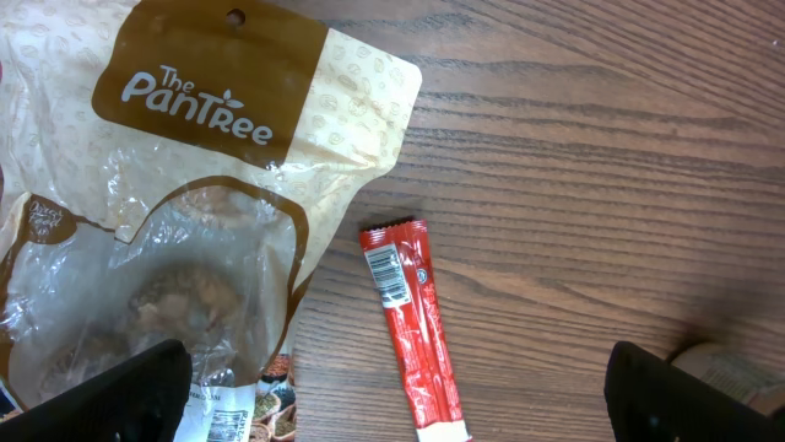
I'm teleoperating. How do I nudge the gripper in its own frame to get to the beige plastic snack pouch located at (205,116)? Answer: 69 millimetres left, then 43 millimetres up, then 79 millimetres forward
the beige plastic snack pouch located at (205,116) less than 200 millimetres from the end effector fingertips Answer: yes
